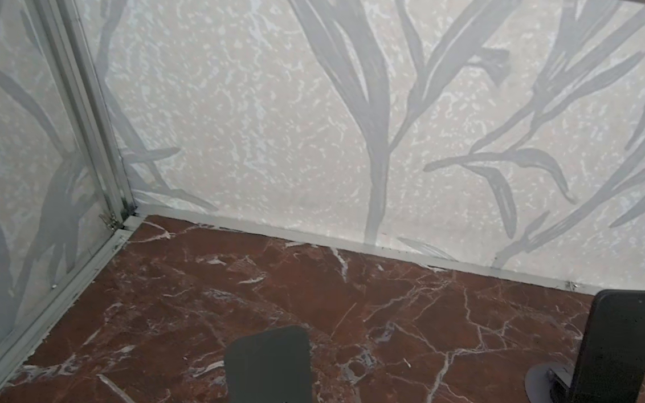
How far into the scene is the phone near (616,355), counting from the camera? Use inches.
12.5
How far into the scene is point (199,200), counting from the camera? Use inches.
24.7
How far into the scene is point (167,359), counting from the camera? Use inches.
16.9
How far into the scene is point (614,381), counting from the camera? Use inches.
12.7
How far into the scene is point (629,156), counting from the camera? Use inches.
17.4
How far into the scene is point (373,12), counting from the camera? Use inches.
16.8
